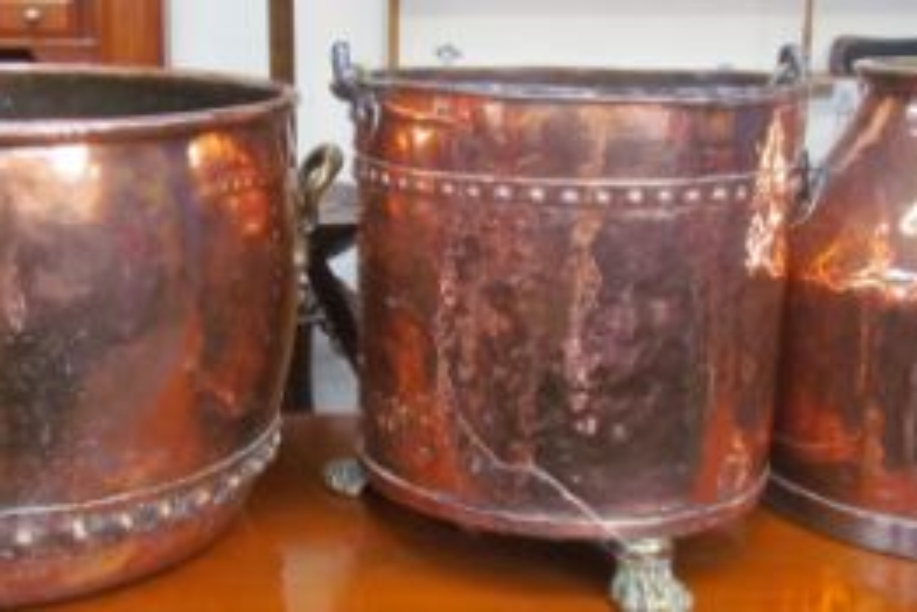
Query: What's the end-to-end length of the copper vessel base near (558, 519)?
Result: 25 cm
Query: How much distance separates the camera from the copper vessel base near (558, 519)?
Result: 134 cm
